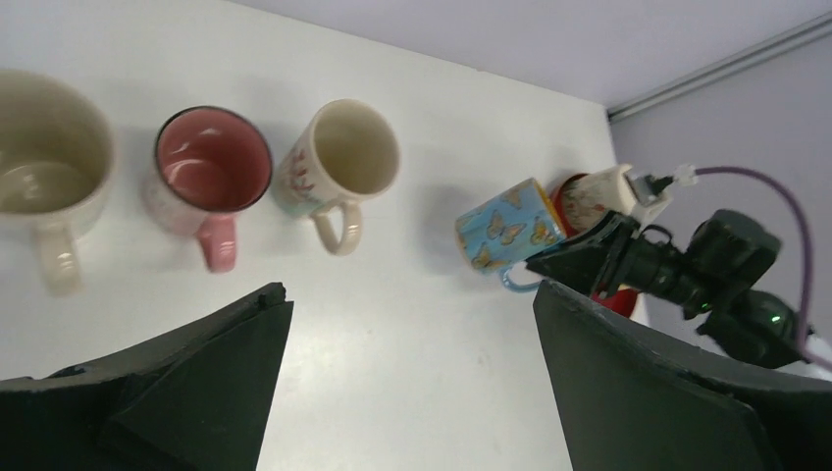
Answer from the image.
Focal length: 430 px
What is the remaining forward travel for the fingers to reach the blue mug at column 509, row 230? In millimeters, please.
239 millimeters
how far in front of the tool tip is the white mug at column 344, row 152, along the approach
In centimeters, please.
27.7 centimeters
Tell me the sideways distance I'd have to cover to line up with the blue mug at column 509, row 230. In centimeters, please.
right 10.0 centimeters
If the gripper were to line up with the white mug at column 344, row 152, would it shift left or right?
left
